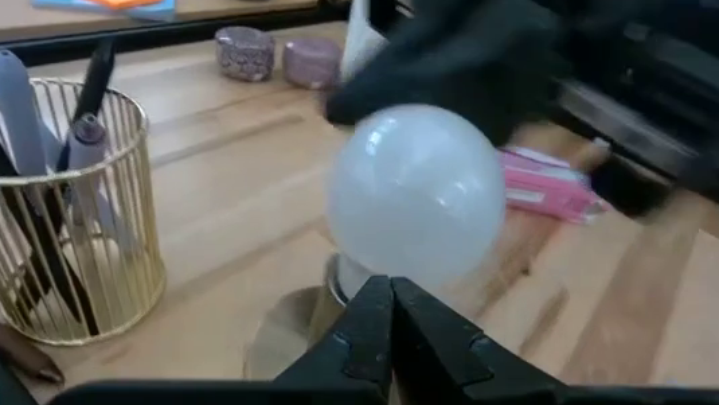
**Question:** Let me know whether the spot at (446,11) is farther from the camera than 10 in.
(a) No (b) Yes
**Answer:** a

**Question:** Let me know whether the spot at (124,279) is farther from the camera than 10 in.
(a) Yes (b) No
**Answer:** b

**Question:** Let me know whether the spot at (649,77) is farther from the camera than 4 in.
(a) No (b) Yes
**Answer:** b

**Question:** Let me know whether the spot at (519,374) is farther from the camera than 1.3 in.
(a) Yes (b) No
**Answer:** a

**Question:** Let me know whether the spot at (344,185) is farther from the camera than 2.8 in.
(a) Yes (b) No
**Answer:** a

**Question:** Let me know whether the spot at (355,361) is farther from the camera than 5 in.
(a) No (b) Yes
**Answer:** a

